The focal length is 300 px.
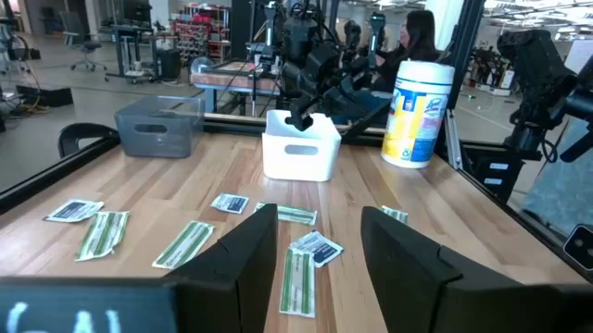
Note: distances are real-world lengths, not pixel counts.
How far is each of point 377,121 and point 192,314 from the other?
77.4 cm

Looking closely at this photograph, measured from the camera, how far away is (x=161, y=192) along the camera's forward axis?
46.5 cm

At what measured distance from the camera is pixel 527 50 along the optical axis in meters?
0.674

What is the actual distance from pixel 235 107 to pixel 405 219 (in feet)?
5.388

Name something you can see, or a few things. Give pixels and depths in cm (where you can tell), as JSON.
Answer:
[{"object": "strip wrapper", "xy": [298, 277], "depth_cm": 32.4}, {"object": "sachet", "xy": [315, 249], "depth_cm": 37.0}, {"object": "table", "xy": [361, 264]}]

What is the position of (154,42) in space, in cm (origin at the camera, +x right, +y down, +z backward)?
(-212.3, -187.8, -437.9)

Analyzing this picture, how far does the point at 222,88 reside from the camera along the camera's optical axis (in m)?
1.789

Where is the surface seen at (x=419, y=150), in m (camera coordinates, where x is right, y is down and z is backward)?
(0.252, -0.040, -0.627)

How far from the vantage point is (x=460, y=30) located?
68.5 centimetres

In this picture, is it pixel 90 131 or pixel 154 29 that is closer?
pixel 90 131

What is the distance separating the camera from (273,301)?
0.292 m

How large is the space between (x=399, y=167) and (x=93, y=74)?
531.7 centimetres

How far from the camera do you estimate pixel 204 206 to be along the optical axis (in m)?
0.439

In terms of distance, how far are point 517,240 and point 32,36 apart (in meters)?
6.197

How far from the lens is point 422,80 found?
57.2cm

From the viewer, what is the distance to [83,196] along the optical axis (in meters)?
0.432

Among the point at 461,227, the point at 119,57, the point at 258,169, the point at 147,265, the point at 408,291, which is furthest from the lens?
the point at 119,57

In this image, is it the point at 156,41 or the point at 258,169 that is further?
the point at 156,41
